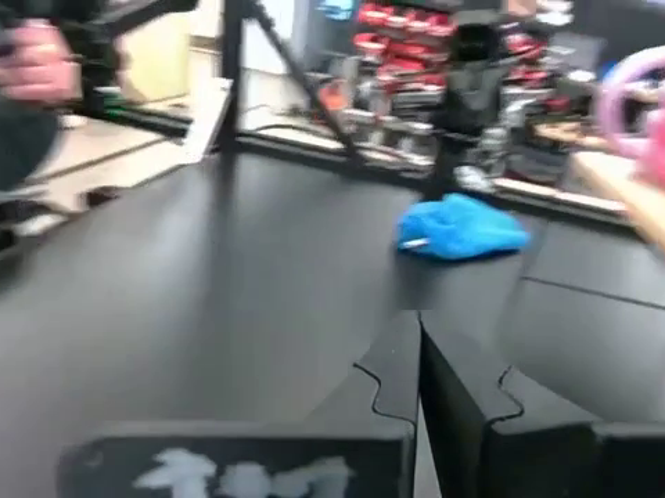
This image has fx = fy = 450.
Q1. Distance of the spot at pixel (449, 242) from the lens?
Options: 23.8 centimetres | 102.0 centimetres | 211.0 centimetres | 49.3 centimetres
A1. 49.3 centimetres

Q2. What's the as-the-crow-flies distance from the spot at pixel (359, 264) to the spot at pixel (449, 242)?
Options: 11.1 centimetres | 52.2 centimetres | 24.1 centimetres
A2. 11.1 centimetres

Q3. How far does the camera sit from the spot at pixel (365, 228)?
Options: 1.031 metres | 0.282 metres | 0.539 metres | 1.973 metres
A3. 0.539 metres

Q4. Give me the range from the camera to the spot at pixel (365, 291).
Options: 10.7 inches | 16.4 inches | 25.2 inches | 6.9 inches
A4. 16.4 inches

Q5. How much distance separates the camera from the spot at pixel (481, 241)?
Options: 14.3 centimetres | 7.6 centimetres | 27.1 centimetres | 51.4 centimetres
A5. 51.4 centimetres

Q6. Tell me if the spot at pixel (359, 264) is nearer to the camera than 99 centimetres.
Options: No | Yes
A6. Yes

